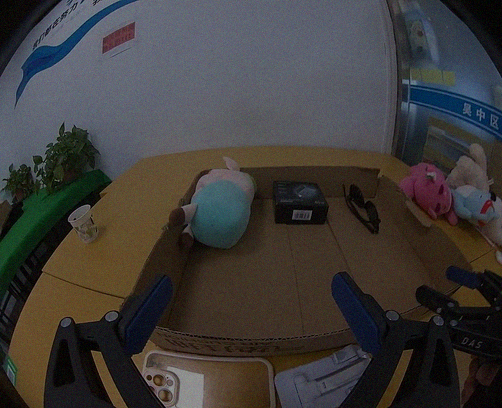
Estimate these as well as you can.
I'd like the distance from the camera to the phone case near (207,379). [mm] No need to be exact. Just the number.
150
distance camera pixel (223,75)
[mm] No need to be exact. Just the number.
678
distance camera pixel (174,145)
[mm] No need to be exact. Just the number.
862
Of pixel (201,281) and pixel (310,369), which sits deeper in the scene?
pixel (201,281)
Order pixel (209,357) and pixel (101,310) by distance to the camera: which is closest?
pixel (209,357)
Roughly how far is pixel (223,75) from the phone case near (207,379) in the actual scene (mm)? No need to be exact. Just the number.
963
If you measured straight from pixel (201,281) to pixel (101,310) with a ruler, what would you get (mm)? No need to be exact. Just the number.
182
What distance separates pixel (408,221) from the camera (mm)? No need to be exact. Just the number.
296
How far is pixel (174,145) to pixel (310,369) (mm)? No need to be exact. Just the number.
989
